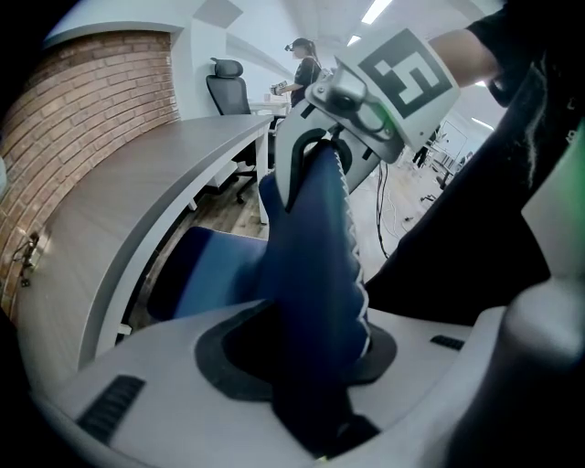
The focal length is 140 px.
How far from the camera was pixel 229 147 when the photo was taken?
0.288m

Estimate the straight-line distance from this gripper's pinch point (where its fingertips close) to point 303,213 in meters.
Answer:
0.074

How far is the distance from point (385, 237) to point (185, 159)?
1401 millimetres

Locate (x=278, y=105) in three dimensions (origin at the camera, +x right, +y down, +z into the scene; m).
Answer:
(-0.131, -1.280, 1.085)

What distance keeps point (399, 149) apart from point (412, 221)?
5.672 ft

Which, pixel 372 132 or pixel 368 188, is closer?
pixel 372 132

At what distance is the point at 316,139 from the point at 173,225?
1.255 meters

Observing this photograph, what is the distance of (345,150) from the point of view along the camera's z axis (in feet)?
0.403

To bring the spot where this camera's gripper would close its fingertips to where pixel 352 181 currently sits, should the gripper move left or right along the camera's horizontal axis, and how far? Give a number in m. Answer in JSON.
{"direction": "right", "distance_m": 0.055}

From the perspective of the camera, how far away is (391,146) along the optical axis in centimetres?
10.4

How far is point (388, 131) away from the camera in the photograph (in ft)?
0.314

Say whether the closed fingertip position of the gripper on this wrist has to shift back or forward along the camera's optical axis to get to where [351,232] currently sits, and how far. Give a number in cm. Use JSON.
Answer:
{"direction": "back", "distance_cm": 2.8}

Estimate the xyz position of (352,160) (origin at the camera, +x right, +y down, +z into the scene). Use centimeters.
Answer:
(6.1, -7.3, 12.3)

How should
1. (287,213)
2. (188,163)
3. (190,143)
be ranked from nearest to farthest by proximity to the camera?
1. (287,213)
2. (188,163)
3. (190,143)

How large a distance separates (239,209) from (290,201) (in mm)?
1097

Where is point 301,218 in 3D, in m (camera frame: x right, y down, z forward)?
(0.009, -0.014, 0.129)

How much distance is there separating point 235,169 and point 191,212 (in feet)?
2.105

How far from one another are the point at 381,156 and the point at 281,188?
0.107 metres

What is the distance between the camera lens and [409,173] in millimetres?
2156

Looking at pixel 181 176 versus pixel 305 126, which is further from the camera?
pixel 181 176

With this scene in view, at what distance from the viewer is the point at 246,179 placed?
4.577 feet

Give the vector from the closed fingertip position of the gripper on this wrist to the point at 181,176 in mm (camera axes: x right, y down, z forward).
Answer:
(-182, -142, 65)

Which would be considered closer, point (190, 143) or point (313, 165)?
point (313, 165)

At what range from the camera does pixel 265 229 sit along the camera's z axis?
1037mm

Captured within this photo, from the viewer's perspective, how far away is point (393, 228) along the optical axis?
3.881 ft

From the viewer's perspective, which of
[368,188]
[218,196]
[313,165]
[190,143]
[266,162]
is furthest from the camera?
[368,188]

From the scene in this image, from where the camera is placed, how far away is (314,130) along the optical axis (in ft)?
0.359
